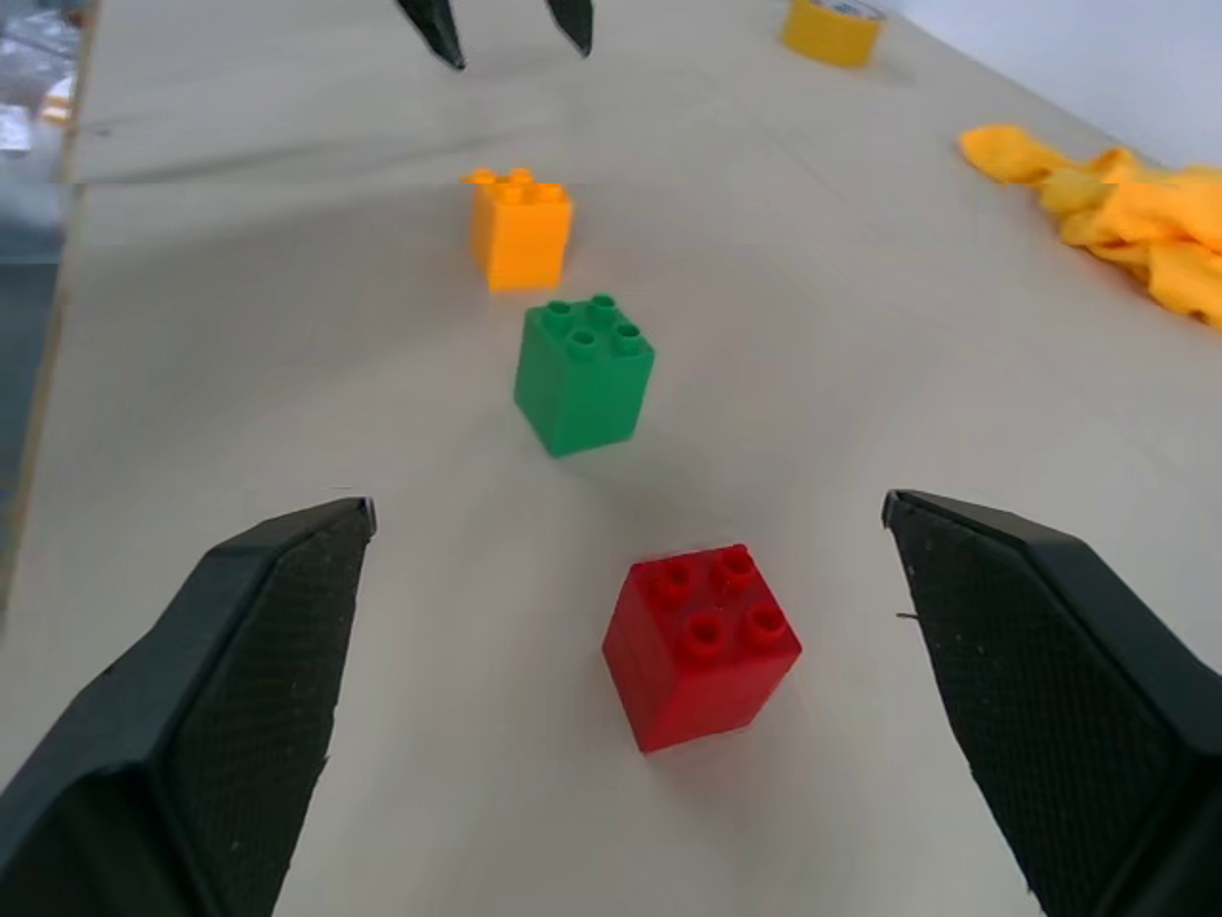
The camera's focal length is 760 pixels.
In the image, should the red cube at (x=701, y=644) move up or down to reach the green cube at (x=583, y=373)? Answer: up
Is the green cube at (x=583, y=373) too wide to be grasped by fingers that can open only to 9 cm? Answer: no
